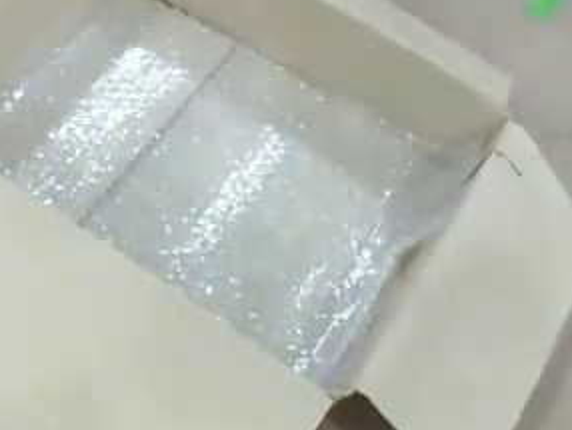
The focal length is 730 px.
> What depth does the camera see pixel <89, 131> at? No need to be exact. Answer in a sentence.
Looking through the camera, pixel <89, 131> is about 54 centimeters away.
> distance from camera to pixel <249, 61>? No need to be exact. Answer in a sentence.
In this image, the depth of pixel <249, 61> is roughly 61 centimeters.
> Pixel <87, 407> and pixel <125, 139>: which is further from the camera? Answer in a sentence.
Measured from the camera, the farther of pixel <87, 407> and pixel <125, 139> is pixel <125, 139>.
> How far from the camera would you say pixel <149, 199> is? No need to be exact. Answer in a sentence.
From the lens, pixel <149, 199> is about 54 centimeters away.
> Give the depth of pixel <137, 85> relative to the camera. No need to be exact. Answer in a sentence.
The distance from the camera to pixel <137, 85> comes out to 57 centimeters.
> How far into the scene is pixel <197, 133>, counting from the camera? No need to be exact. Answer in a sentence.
Pixel <197, 133> appears at a camera distance of 57 centimeters.
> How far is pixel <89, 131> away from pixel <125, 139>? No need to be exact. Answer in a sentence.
Going straight from pixel <89, 131> to pixel <125, 139> covers 3 centimeters.
